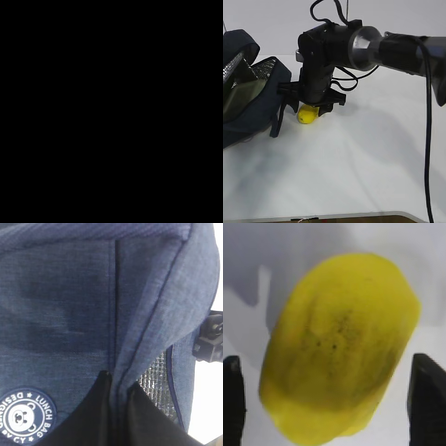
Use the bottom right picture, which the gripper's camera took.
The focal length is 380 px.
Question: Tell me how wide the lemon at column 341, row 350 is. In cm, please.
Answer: The width across the lemon at column 341, row 350 works out to 4.0 centimetres.

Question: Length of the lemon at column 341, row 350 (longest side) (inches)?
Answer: Physically, the lemon at column 341, row 350 is about 2.6 inches in length.

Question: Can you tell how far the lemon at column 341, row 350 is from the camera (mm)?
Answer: Relative to the camera, the lemon at column 341, row 350 sits at a depth of 111 millimetres.

